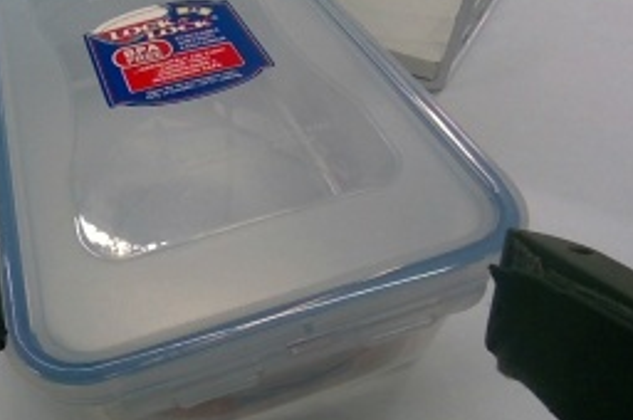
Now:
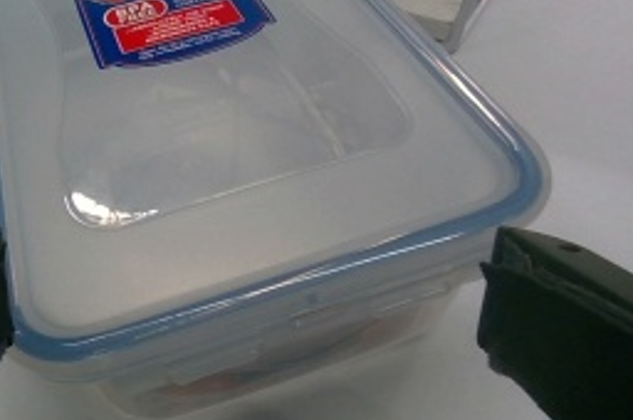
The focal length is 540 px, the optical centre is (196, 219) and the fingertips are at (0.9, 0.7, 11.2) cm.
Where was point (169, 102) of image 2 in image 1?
[174, 140]
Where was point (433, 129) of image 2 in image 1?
[420, 170]
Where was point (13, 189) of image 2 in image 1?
[27, 218]
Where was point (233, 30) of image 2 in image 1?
[235, 73]
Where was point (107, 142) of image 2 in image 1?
[116, 176]
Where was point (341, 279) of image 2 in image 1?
[335, 310]
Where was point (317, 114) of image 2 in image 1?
[313, 154]
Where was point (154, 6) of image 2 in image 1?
[160, 47]
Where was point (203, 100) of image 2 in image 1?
[207, 137]
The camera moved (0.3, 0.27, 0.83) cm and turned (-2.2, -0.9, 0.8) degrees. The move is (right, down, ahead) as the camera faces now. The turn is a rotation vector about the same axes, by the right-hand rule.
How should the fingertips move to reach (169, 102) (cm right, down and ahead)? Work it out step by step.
Same point in image 1: (174, 140)
Lens distortion: small
With the camera's turn undone = (174, 140) rotated by (2.2, 0.9, -0.8) degrees = (181, 119)
Shift in y = 119 − 102 = 17 px
Pixels from centre = 119 − 219 = -100 px
Depth = (focal length × move down − pixels from centre × move ahead) / shift = (540 × 0.27 − (-100) × 0.83) / 17 = (145.8 − (-83)) / 17 = 228.8 / 17 = 13.5 cm
Right of the camera = (x − centre x) × depth / focal length = (169 − 196) × 13.5 / 540 = -0.7 cm
Down from the camera = (y − centre y) × depth / focal length = (102 − 219) × 13.5 / 540 = -2.9 cm
From the fingertips = (right, down, depth) − fingertips = (-0.7, -2.9, 13.5) − (0.9, 0.7, 11.2) = (-1.6, -3.6, 2.3) cm
Between the fingers? no
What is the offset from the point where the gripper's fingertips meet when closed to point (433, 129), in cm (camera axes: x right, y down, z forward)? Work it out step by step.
Same point in image 1: (420, 170)
Lens distortion: small
With the camera's turn undone = (420, 170) rotated by (2.2, 0.9, -0.8) degrees = (430, 145)
Shift in y = 145 − 129 = 16 px
Pixels from centre = 145 − 219 = -74 px
Depth = (focal length × move down − pixels from centre × move ahead) / shift = (540 × 0.27 − (-74) × 0.83) / 16 = (145.8 − (-61.42)) / 16 = 207.22 / 16 = 13.0 cm
Right of the camera = (x − centre x) × depth / focal length = (433 − 196) × 13.0 / 540 = 5.7 cm
Down from the camera = (y − centre y) × depth / focal length = (129 − 219) × 13.0 / 540 = -2.2 cm
From the fingertips = (right, down, depth) − fingertips = (5.7, -2.2, 13.0) − (0.9, 0.7, 11.2) = (4.8, -2.9, 1.8) cm
Between the fingers? no
